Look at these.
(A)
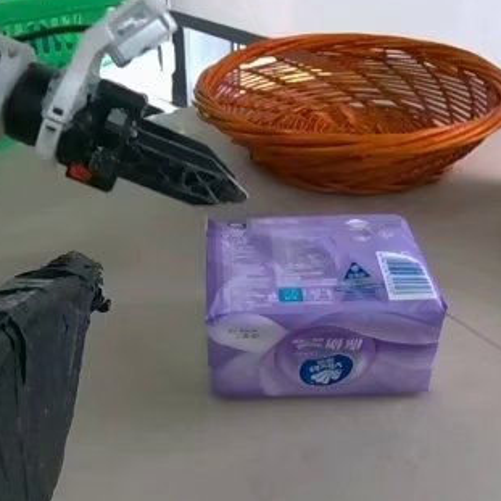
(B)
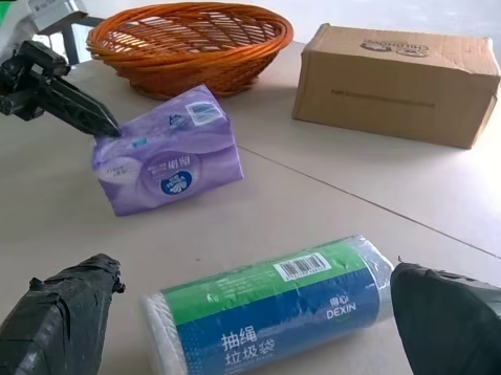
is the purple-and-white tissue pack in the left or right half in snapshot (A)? right
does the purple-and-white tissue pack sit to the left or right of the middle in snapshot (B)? left
